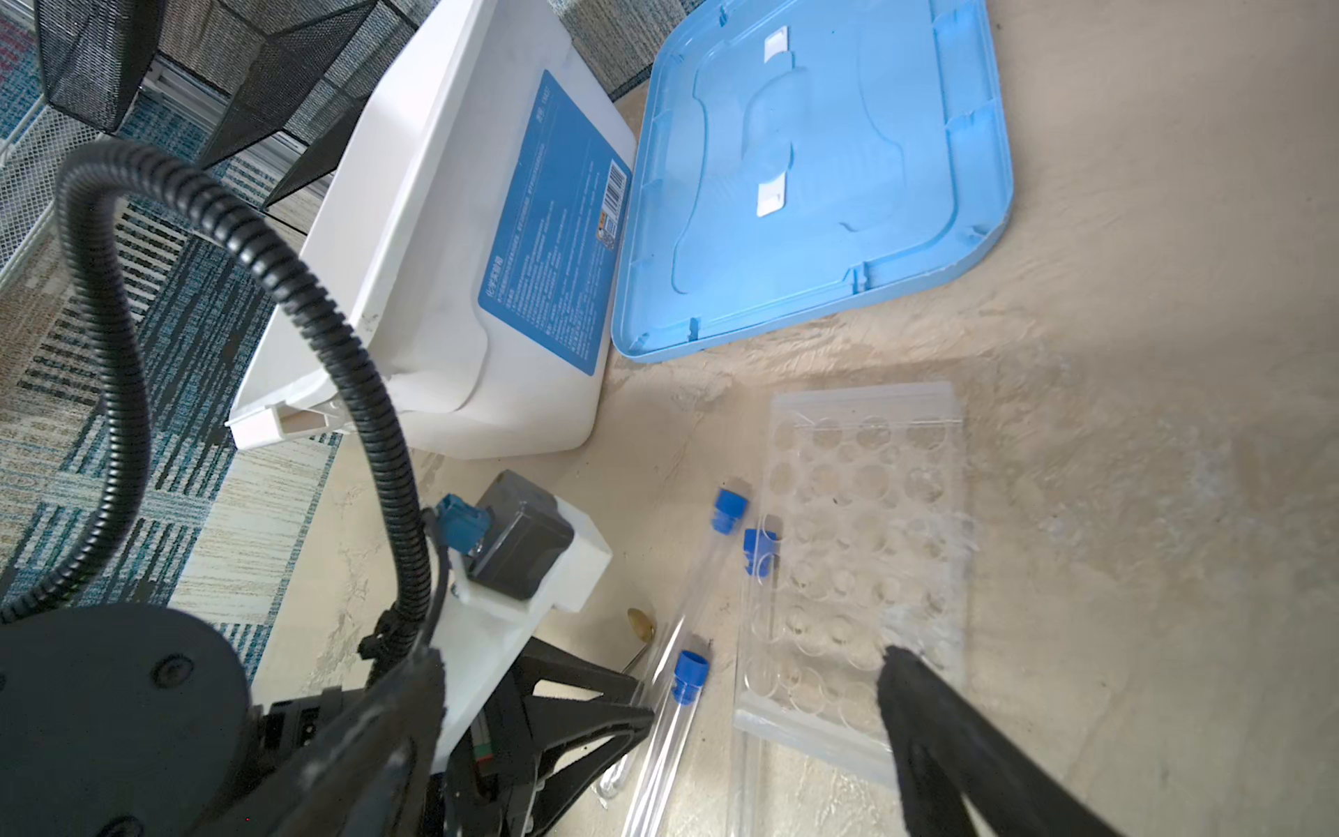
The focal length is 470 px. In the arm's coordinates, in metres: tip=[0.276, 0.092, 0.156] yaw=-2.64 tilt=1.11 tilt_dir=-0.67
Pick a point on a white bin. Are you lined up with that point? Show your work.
White bin: at (485, 393)
Where the gripper would land if lowered straight down: (872, 685)
Offset right in the picture: about -0.159 m
Offset up in the picture: about 0.142 m
Picture right, in the arm's axes = (cos(yaw), sin(yaw)) = (cos(-2.64), sin(-2.64)) = (-0.877, -0.481)
Picture up, in the arm's axes = (-sin(yaw), cos(yaw)) = (0.481, -0.877)
Move = offset right * picture right + offset up * picture up = -0.159 * (-0.877, -0.481) + 0.142 * (0.481, -0.877) = (0.208, -0.048) m
Goal = tip + move = (0.276, 0.092) + (0.208, -0.048) = (0.484, 0.044) m
Distance to move = sqrt(0.208^2 + (-0.048)^2) = 0.213 m
Lined up (within 0.02 m)? 0.213 >= 0.02, so no
